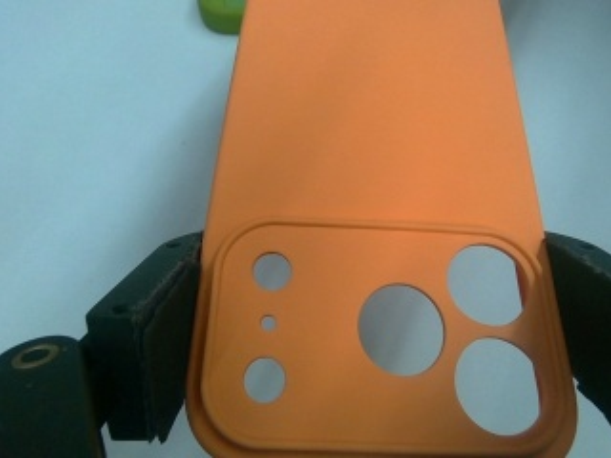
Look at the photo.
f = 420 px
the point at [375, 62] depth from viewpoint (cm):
9.8
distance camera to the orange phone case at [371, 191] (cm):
8.6
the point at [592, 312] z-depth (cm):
7.0
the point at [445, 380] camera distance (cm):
7.3
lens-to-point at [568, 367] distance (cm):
7.4
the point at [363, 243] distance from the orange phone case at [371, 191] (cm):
1.2
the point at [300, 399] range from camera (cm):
7.3
